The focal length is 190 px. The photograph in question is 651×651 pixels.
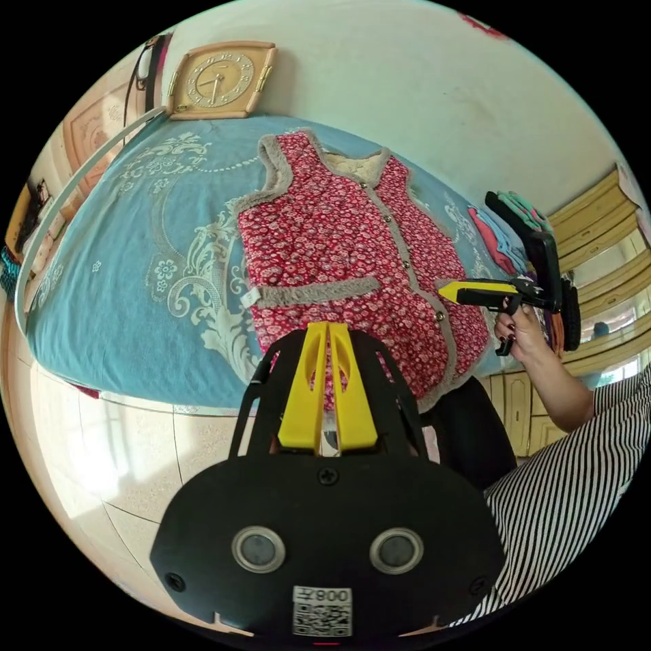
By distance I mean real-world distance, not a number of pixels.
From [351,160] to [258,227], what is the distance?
0.45 m

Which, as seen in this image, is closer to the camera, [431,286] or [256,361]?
[256,361]

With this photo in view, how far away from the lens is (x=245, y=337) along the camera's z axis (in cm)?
29.3

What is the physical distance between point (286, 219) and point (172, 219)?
0.26 metres

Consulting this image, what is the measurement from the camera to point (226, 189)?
35.6cm

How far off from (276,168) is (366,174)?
292 mm

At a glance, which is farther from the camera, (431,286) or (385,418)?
(431,286)

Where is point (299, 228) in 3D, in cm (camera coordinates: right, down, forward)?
(-5.0, -18.8, 34.4)

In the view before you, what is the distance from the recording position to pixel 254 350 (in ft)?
0.96

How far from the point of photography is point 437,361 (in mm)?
347

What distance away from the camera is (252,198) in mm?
326

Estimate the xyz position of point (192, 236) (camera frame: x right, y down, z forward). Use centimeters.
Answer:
(-26.4, -17.8, 30.2)

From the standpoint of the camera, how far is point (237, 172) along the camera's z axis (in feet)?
1.24

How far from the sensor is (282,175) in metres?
0.37

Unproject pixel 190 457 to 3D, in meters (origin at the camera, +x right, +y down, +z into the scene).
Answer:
(-0.599, 0.577, 0.592)

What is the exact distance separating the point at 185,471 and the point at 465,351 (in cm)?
115.3

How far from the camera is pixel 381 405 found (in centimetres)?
7.2

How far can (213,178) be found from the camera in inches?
13.87

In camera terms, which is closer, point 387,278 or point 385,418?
point 385,418

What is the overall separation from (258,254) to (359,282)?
18.7 cm

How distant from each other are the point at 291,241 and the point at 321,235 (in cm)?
6.5

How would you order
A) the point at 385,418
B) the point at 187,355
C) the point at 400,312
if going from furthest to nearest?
1. the point at 400,312
2. the point at 187,355
3. the point at 385,418

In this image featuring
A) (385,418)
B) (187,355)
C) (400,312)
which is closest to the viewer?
(385,418)
